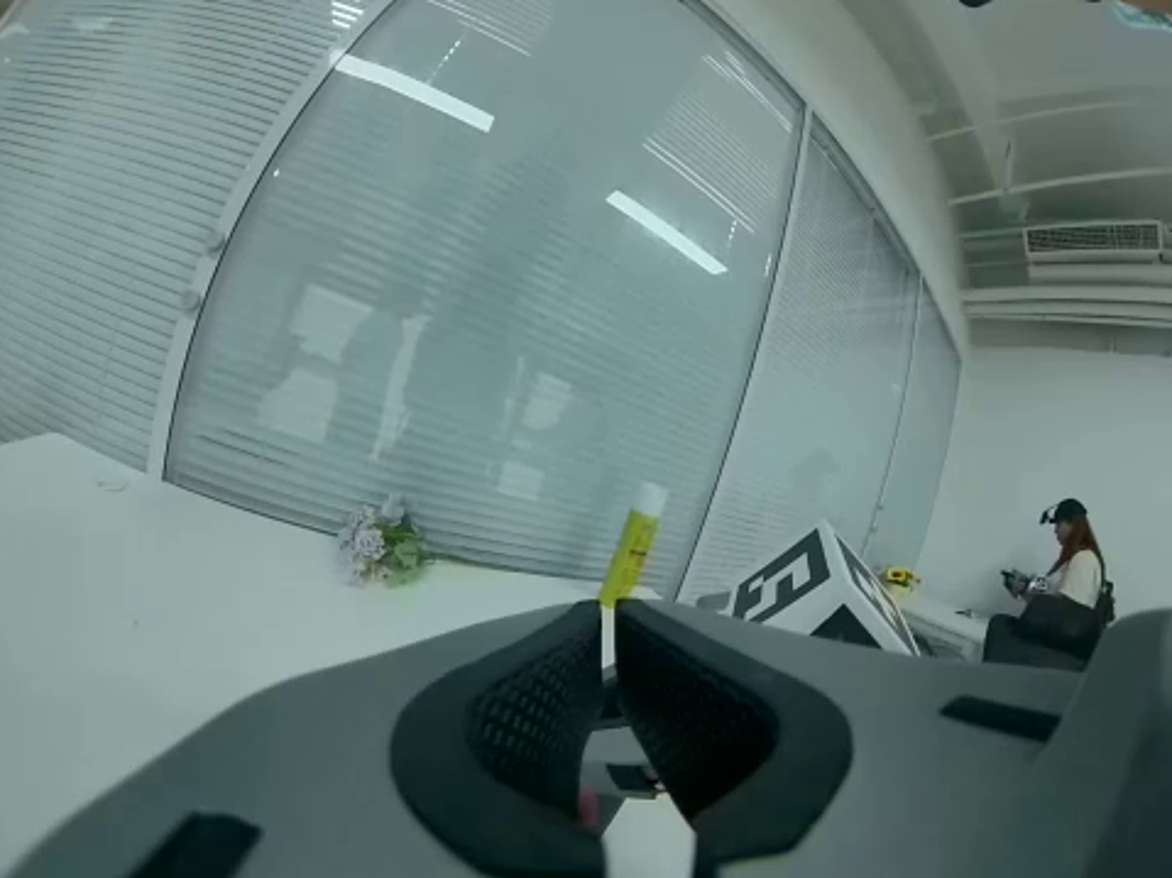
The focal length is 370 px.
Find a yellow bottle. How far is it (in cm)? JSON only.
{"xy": [637, 539], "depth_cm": 64.0}
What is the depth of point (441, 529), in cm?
60.2
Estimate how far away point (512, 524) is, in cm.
66.1
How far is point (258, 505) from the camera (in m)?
0.46
